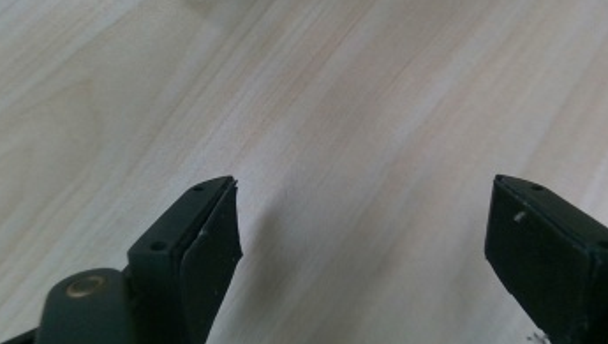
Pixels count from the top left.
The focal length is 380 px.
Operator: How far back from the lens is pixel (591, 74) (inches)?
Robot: 5.6 inches
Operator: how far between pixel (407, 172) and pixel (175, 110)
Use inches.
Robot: 3.4 inches
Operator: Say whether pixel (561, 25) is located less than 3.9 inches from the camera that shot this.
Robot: No
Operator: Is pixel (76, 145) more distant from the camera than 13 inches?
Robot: No
